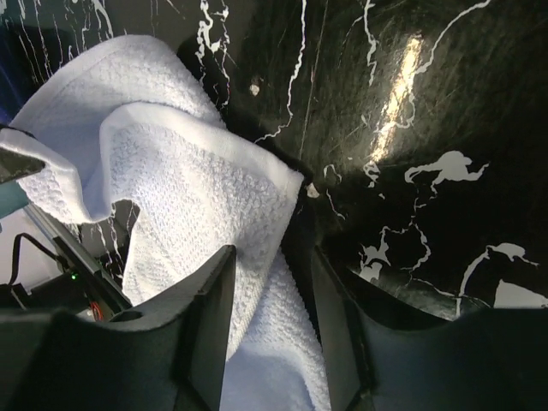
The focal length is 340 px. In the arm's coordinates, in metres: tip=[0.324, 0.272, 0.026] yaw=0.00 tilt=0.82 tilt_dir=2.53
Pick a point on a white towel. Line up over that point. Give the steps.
White towel: pixel (126, 128)
Spot straight below the gripper: (276, 250)
Error right in the picture ≈ -0.095 m
Error up in the picture ≈ 0.045 m
Picture right, in the arm's axes = (cos(yaw), sin(yaw)) = (cos(0.00), sin(0.00)) = (1.000, 0.000)
Picture up, in the arm's axes = (-sin(yaw), cos(yaw)) = (0.000, 1.000)
Move = error right × picture right + error up × picture up = -0.095 × (1.000, 0.000) + 0.045 × (0.000, 1.000) = (-0.095, 0.045) m
New position = tip + move = (0.324, 0.272) + (-0.095, 0.045) = (0.229, 0.317) m
Distance to move = √((-0.095)² + 0.045²) = 0.105 m
Lined up already (within 0.02 m)? 0.105 ≥ 0.02, so no
